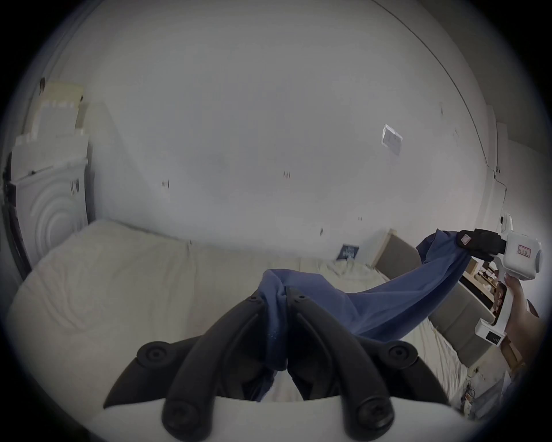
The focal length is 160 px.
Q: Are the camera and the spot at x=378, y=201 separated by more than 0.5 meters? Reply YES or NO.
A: YES
